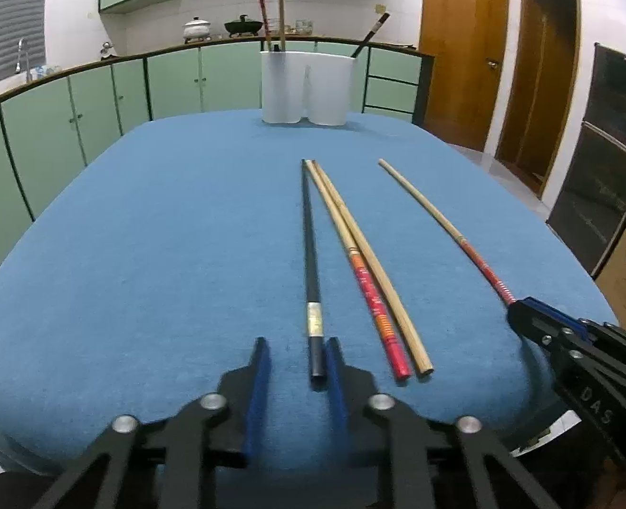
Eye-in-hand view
<question>In terms of depth, which comes first from the camera: the white utensil holder at (306, 86) or the blue-covered counter at (152, 250)?</question>
<answer>The blue-covered counter</answer>
<question>closest to cam between the surface at (476, 156) and the black chopstick at (310, 260)?</question>
<answer>The black chopstick at (310, 260)</answer>
<question>What's the straight distance from the black chopstick at (310, 260) over to the blue-covered counter at (152, 250)?</question>
<answer>About 10.6 centimeters</answer>
